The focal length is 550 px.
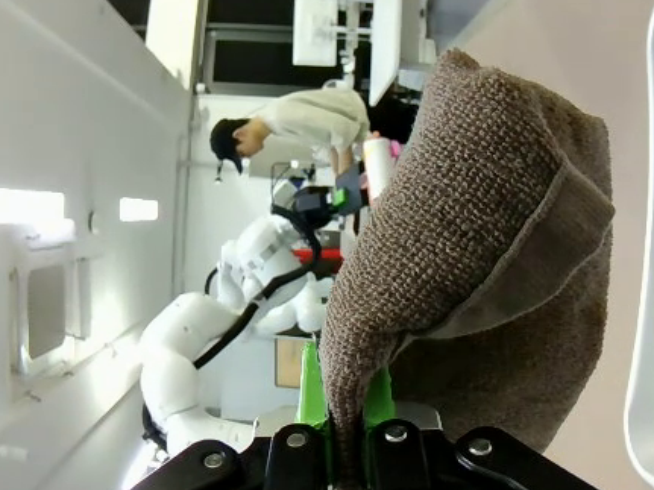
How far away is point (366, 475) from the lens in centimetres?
12.5

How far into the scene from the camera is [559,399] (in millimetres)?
163

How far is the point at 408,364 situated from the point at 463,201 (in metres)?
0.056

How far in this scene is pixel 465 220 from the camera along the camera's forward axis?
0.118 m

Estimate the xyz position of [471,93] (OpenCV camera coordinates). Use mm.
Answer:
(33, -34, 119)

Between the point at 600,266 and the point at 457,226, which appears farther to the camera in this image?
the point at 600,266

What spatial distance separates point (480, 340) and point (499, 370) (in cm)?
1.3

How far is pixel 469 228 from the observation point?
0.386 ft

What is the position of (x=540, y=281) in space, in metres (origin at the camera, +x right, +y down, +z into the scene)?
(0.052, 0.009, 0.128)

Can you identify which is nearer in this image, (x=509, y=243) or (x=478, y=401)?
(x=509, y=243)

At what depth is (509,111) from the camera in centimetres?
11.6

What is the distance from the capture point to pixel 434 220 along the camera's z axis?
0.392 feet

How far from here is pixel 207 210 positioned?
5.306m

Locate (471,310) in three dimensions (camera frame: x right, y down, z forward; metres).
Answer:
(0.033, 0.015, 0.125)

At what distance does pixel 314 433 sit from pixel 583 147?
9.8cm

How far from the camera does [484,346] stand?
0.505 ft

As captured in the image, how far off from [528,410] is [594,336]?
3.2cm

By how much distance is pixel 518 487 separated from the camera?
0.310ft

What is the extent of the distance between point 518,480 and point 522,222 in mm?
55

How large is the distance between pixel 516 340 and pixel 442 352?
23mm
